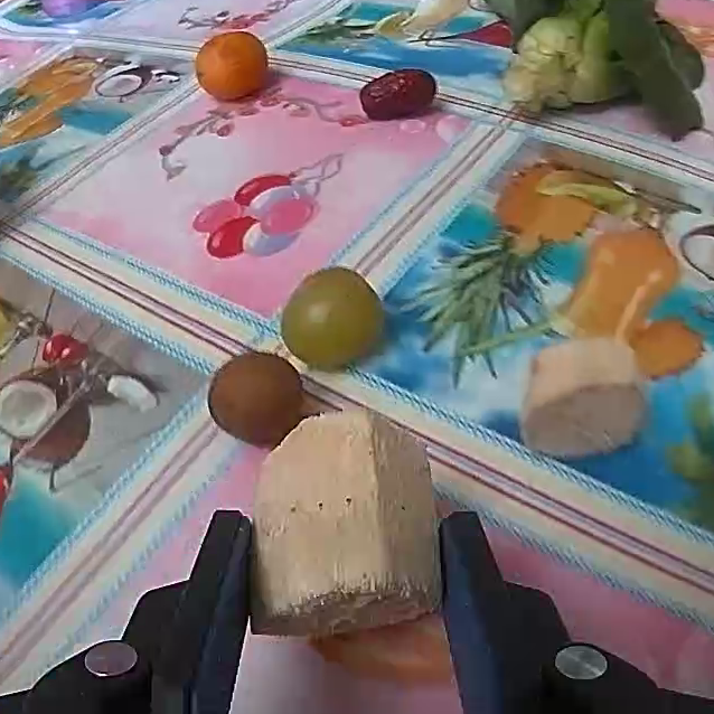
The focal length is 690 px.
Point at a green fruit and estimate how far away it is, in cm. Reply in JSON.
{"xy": [332, 317], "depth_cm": 16.8}
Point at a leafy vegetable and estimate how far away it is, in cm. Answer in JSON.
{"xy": [590, 48], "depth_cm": 22.7}
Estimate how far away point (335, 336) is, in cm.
17.0
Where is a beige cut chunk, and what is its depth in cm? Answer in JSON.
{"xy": [349, 529], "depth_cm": 10.2}
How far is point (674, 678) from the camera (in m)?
0.116
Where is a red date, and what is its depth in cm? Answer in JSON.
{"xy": [396, 95], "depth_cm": 25.0}
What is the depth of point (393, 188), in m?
0.229
